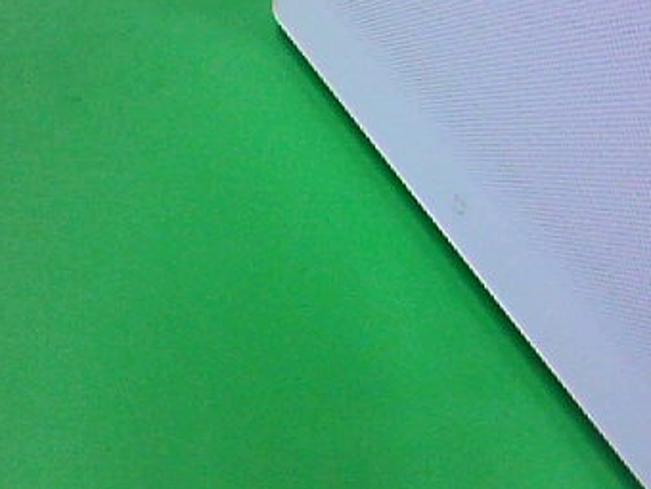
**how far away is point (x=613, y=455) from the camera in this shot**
About 43.2 centimeters

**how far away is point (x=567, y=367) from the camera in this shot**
About 43.2 centimeters

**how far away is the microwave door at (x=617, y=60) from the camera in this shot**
About 33.0 centimeters

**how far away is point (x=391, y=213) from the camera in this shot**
About 49.5 centimeters

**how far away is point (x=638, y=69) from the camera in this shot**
About 32.3 centimeters

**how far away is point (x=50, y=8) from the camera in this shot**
About 55.8 centimeters

